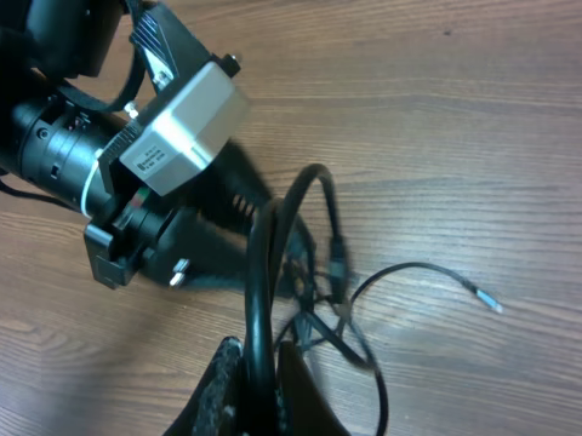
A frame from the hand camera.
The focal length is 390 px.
Need the farther of the surface at (382, 305) and the surface at (341, 64) from the camera. -> surface at (341, 64)
Quick one: depth of the surface at (536, 401) (meters)? Number only. -> 0.384
From where the camera is, is the surface at (264, 107) the more distant one compared to the surface at (226, 95)? Reply YES or NO. -> YES
Tell me which of the surface at (431, 85) and the surface at (4, 386) sits nearer to the lens. -> surface at (431, 85)
From the surface at (226, 95), how far is the surface at (4, 386) (meters)? Number only. -> 0.648
If you stretched a string from the surface at (382, 305) straight to the surface at (431, 85), how long would it be (meters)? Number only. -> 0.270
